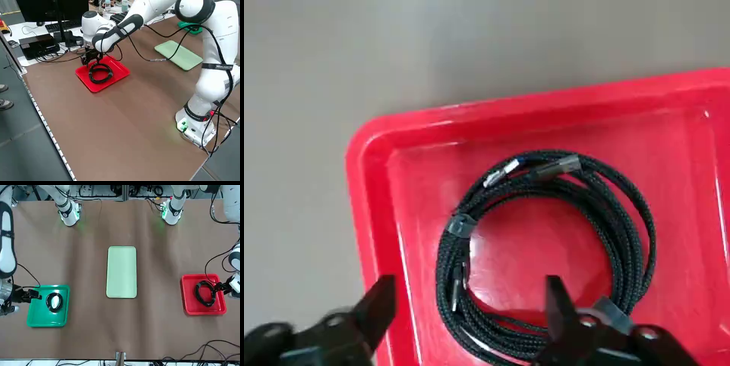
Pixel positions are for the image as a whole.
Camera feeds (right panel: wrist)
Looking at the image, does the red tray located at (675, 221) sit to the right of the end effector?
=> Yep
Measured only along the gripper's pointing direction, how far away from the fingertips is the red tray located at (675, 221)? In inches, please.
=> 4.3
